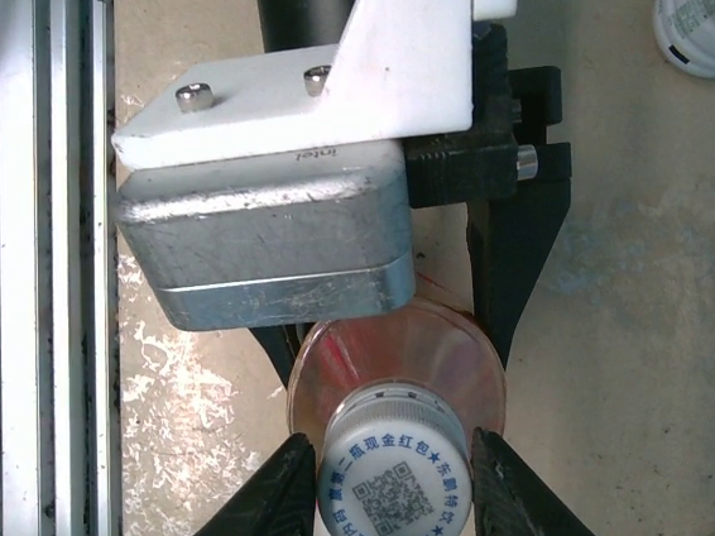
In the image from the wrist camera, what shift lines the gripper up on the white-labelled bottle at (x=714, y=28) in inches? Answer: 6.2 inches right, 2.9 inches up
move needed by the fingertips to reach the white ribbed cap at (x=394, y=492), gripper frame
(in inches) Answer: 0.0 inches right, 0.2 inches down, 0.2 inches back
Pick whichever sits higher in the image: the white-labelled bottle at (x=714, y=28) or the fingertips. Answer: the white-labelled bottle at (x=714, y=28)
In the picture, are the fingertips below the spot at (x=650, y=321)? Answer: yes
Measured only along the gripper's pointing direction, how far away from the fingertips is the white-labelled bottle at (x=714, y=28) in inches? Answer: 8.0 inches
